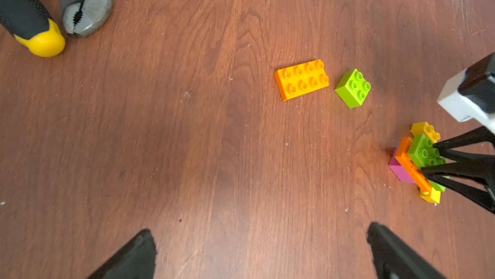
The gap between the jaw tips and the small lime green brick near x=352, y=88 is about 22 cm.
